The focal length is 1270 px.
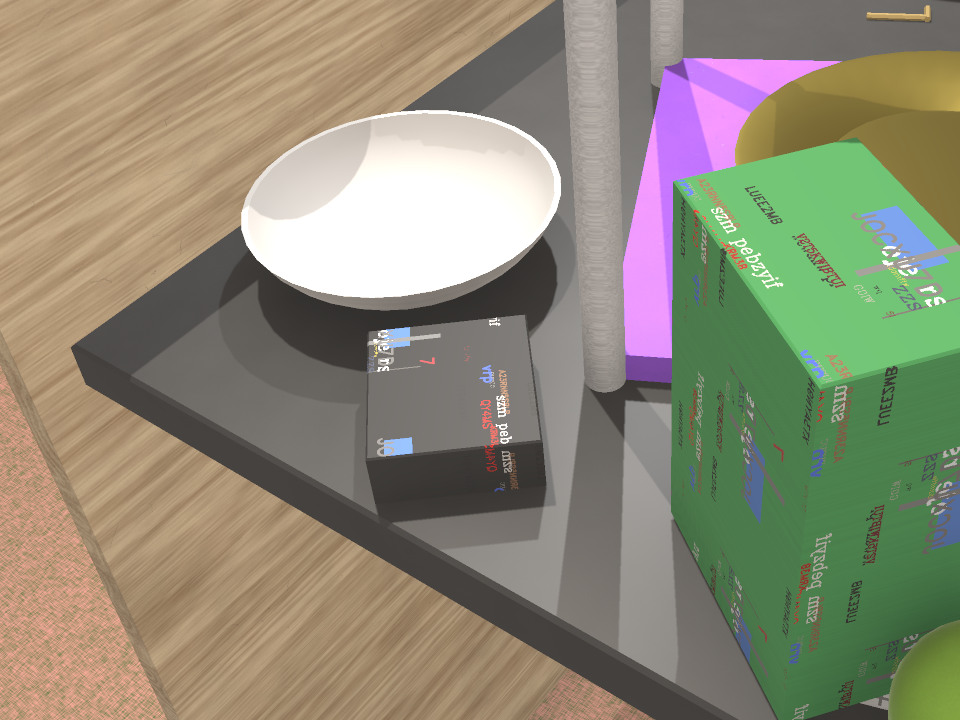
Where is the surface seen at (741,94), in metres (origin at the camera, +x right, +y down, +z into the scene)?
(0.143, -0.146, 0.698)

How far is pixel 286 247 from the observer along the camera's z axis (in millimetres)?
632

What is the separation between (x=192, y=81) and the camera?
675 millimetres

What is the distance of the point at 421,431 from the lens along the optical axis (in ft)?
1.673

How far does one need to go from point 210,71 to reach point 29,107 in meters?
0.112

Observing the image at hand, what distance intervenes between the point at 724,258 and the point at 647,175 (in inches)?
11.41

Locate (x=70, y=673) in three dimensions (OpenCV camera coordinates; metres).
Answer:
(-0.471, 0.361, 1.464)

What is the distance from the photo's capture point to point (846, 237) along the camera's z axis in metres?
0.365

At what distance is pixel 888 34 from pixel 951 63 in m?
0.091

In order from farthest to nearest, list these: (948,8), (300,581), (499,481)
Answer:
(300,581)
(948,8)
(499,481)

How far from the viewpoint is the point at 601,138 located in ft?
1.539

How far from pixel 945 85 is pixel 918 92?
14 mm

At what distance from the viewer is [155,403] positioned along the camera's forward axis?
0.590 meters

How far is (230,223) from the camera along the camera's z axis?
0.736 m

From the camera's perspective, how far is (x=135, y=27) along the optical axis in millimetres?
634

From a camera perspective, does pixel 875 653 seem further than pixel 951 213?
No

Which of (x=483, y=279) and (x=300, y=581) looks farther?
(x=300, y=581)
